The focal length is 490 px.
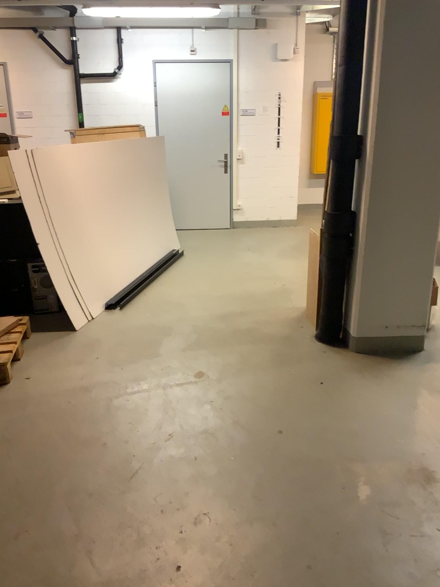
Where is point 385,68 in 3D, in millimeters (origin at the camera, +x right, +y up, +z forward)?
(957, 1258, 2818)

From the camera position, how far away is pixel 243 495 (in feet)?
6.84

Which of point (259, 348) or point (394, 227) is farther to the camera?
point (259, 348)

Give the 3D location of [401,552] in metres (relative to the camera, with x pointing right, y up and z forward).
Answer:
(0.67, -0.98, 1.80)

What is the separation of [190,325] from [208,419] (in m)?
1.30

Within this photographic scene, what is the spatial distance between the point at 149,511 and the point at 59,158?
3.00m

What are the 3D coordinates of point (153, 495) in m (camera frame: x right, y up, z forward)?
(-0.28, -0.89, 2.10)

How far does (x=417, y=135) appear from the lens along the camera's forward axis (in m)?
2.96

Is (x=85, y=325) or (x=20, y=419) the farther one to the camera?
(x=85, y=325)

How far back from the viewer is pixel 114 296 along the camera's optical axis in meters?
4.45

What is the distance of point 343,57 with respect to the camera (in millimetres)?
2848

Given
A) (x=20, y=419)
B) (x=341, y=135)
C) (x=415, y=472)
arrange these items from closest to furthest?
1. (x=415, y=472)
2. (x=20, y=419)
3. (x=341, y=135)

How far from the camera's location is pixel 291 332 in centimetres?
373

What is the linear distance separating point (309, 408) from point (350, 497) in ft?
2.29

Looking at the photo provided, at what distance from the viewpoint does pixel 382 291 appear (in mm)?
3256

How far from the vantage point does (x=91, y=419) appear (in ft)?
8.68

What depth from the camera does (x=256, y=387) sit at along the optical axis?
2945 millimetres

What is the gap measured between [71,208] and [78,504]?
2661mm

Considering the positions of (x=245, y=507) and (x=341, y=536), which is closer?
(x=341, y=536)

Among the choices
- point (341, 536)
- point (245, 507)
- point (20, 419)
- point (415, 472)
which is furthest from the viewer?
point (20, 419)

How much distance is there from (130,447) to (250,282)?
8.87ft

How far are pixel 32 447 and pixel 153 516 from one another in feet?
2.64

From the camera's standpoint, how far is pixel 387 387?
2916 millimetres
